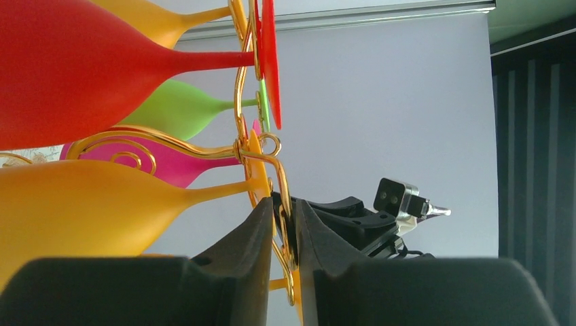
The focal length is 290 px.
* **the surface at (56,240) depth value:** 6.2 inches
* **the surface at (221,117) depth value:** 28.5 inches
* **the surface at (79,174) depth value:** 6.8 inches
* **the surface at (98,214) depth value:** 6.6 inches
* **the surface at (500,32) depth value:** 69.7 inches
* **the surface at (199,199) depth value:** 7.7 inches
